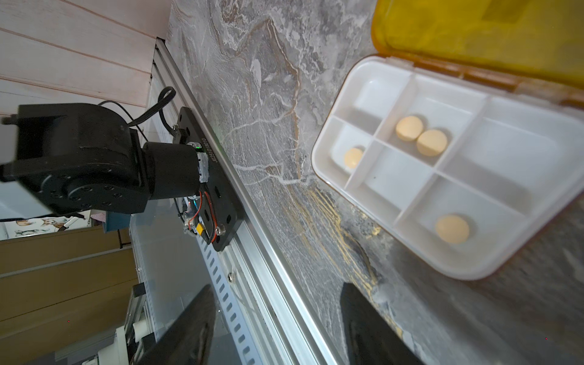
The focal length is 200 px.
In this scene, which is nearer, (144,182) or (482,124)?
(482,124)

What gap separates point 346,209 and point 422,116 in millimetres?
63

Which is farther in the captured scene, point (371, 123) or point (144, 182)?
point (144, 182)

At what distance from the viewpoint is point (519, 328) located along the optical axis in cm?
8.2

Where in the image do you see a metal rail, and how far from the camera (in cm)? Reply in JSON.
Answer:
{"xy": [252, 221], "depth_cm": 20.5}

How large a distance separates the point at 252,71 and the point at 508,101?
179 mm

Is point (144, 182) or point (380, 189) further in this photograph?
point (144, 182)

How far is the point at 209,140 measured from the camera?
9.93 inches

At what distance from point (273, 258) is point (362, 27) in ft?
0.56

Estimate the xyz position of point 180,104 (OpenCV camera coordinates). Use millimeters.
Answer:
(-159, -112, 326)

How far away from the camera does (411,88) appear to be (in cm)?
9.4

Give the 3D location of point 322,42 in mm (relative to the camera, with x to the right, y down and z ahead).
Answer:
(29, -89, 141)

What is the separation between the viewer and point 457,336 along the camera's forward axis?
95 millimetres

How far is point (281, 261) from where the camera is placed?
0.18m

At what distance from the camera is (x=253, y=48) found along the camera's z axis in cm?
19.4

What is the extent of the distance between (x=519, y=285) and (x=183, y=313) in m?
0.13

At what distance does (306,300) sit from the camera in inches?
6.23

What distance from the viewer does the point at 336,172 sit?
0.12 metres
